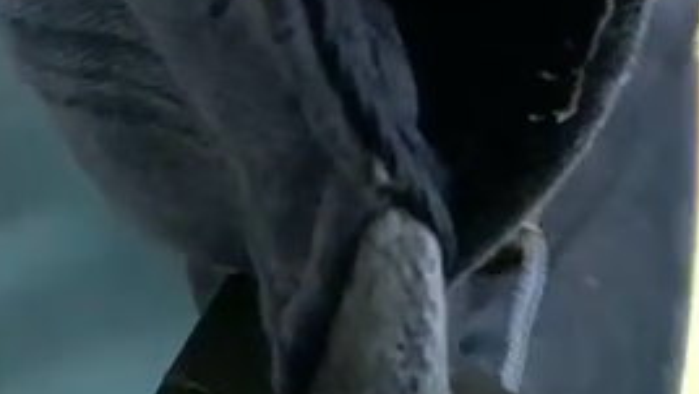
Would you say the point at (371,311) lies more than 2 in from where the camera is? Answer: yep
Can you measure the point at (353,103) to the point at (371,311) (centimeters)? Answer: 1.8 cm
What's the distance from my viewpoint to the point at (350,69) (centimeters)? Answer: 7.3 cm
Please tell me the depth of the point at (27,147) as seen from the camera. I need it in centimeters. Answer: 26.8 cm
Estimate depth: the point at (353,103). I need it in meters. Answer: 0.073 m
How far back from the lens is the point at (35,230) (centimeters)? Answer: 26.6 cm
